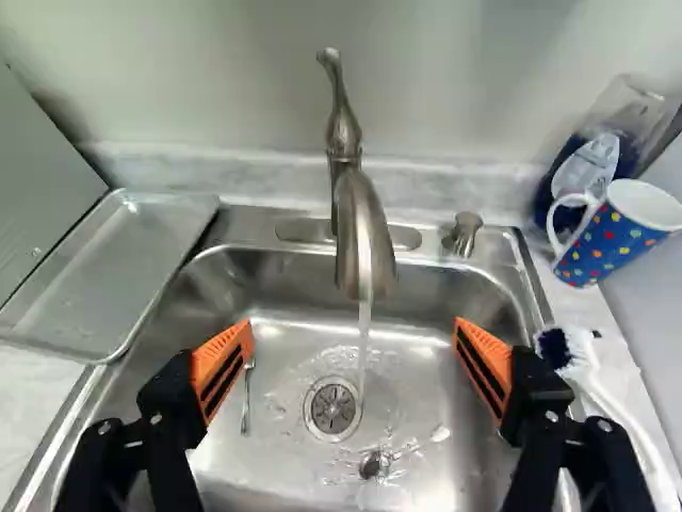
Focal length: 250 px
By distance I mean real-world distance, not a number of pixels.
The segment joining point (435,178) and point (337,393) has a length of 17.6 inches.
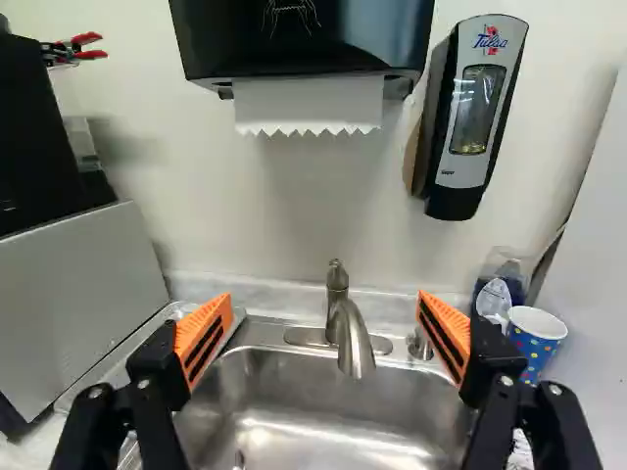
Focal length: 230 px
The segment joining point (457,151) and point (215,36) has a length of 14.5 inches.
